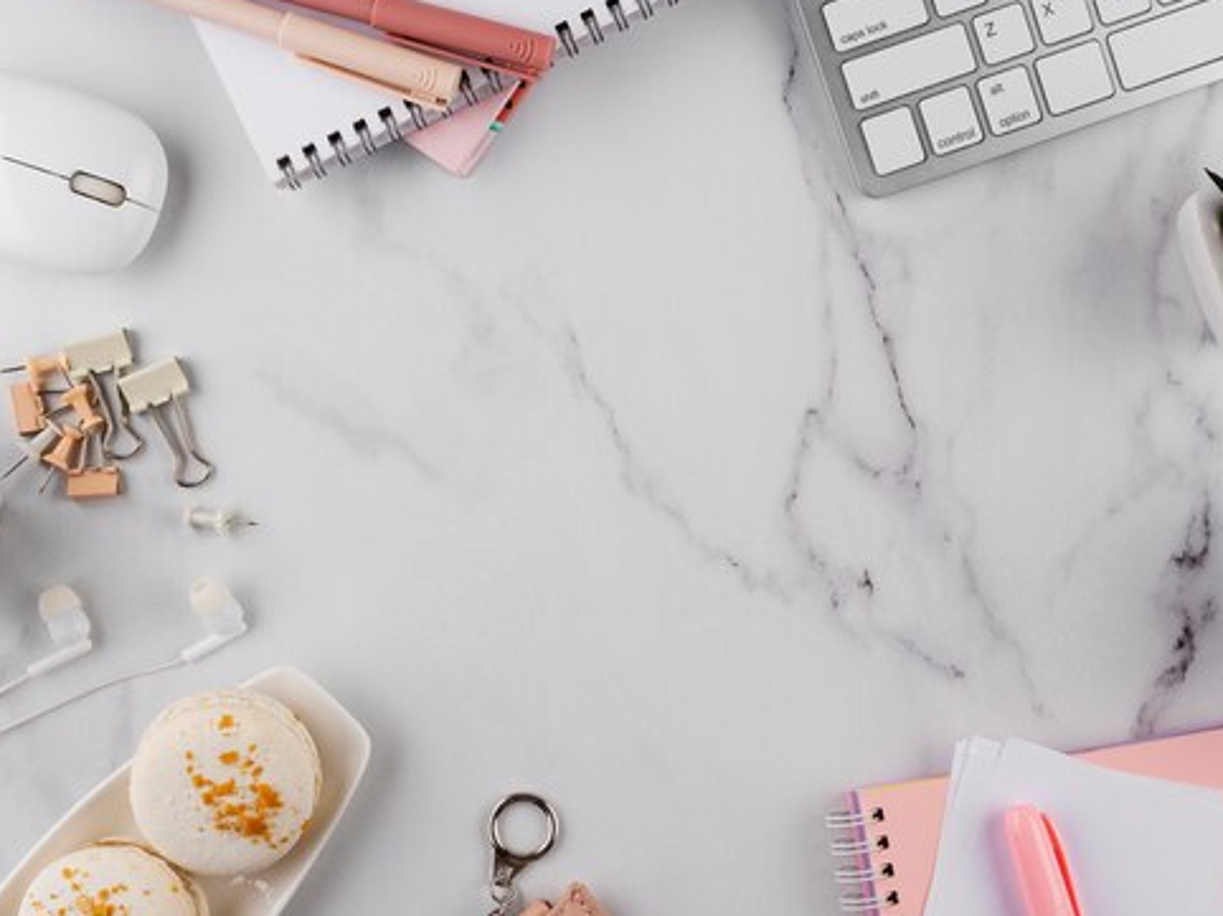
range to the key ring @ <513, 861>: 31.0in.
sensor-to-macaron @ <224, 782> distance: 29.4in.
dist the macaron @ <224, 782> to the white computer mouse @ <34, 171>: 7.7in.
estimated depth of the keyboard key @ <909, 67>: 30.1in.
